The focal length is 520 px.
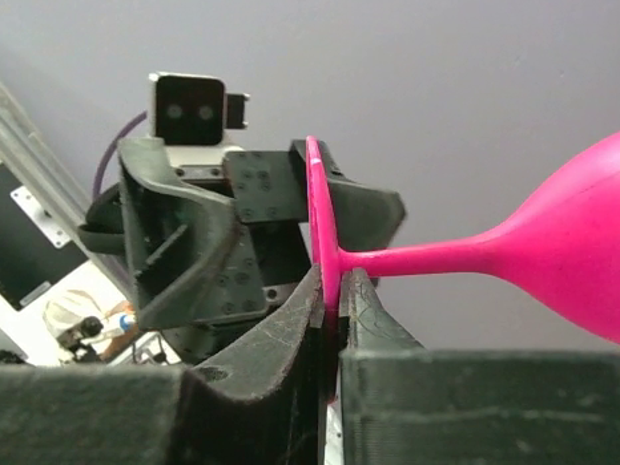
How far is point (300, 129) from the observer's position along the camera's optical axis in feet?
2.119

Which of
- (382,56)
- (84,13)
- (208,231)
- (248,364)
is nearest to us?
(248,364)

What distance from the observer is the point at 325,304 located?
11.4 cm

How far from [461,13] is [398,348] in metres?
0.567

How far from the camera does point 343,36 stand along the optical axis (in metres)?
0.594

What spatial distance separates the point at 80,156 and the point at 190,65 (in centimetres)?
19.9

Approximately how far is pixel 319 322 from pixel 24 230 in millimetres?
903

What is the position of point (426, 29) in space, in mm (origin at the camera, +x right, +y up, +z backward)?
(132, 230, -575)

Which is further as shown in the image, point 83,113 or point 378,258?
point 83,113

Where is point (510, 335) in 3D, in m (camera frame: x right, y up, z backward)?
(0.277, -0.143, -0.706)

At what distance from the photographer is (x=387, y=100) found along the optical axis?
2.011 feet

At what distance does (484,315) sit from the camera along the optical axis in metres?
0.701

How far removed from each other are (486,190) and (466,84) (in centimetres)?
13.4

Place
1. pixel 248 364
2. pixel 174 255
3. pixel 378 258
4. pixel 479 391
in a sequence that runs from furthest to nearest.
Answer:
pixel 174 255, pixel 378 258, pixel 248 364, pixel 479 391

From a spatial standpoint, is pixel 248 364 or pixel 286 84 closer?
pixel 248 364

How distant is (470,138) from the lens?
61.2 cm

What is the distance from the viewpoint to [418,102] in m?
0.607

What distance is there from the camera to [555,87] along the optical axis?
57.1 cm

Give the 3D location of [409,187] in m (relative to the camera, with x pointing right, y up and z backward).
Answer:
(0.125, 0.056, -0.650)

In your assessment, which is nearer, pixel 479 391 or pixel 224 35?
pixel 479 391

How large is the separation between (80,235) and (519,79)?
482 mm

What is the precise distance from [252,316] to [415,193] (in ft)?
1.447

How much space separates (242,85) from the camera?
638 millimetres
